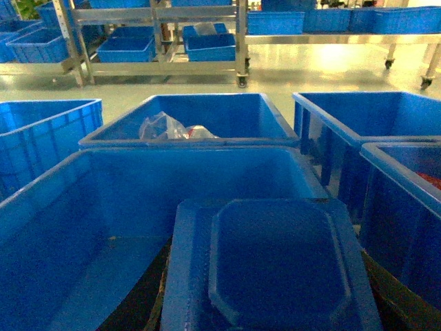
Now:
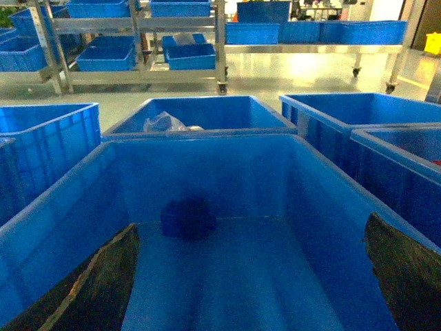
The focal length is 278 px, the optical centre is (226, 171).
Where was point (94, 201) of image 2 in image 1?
[54, 221]
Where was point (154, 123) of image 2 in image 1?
[153, 122]
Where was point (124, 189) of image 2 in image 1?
[102, 202]
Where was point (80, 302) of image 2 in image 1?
on the gripper
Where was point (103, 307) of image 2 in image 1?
on the gripper
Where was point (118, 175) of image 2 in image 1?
[94, 187]
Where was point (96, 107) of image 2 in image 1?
[99, 103]
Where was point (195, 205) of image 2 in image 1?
hidden
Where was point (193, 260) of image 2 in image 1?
hidden
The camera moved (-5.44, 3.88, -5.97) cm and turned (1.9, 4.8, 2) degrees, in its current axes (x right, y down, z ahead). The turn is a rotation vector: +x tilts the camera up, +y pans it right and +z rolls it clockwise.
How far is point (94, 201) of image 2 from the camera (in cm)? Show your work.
In image 1: (54, 221)
Lens distortion: small
With the camera's turn undone = (54, 221) rotated by (-1.9, -4.8, -2) degrees = (21, 241)
Parallax in x = 21 - 94 = -73 px
Pixels from centre = 21 - 226 = -205 px
Depth = (focal length * move right - pixels from centre * move ahead) / parallax = (278 * (-5.44) - (-205) * (-5.97)) / (-73) = (-1512.32 - 1223.85) / (-73) = -2736.17 / (-73) = 37.5 cm
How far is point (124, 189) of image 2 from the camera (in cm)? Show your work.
In image 1: (102, 202)
Lens distortion: small
With the camera's turn undone = (102, 202) rotated by (-1.9, -4.8, -2) degrees = (74, 218)
Parallax in x = 74 - 124 = -50 px
Pixels from centre = 74 - 226 = -152 px
Depth = (focal length * move right - pixels from centre * move ahead) / parallax = (278 * (-5.44) - (-152) * (-5.97)) / (-50) = (-1512.32 - 907.44) / (-50) = -2419.76 / (-50) = 48.4 cm
